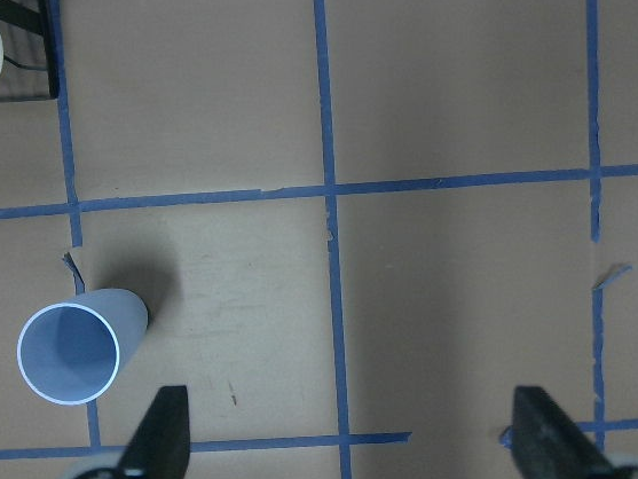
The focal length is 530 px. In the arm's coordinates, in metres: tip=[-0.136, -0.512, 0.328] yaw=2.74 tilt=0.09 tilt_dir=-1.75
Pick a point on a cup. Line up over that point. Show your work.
Cup: pixel (75, 346)
Spot straight below the gripper: (329, 260)
Error right in the image ≈ -0.225 m
Error up in the image ≈ -0.068 m
Image right, in the arm's axes = (cos(yaw), sin(yaw)) = (cos(2.74), sin(2.74)) = (-0.920, 0.391)
Image up, in the arm's axes = (-sin(yaw), cos(yaw)) = (-0.391, -0.920)
Move = error right * image right + error up * image up = -0.225 * (-0.920, 0.391) + (-0.068) * (-0.391, -0.920) = (0.234, -0.025) m
Target = tip + move = (-0.136, -0.512) + (0.234, -0.025) = (0.098, -0.537) m
Length of the move = sqrt(0.234^2 + (-0.025)^2) = 0.235 m
Lined up to begin with (within 0.02 m)? 0.235 >= 0.02, so no
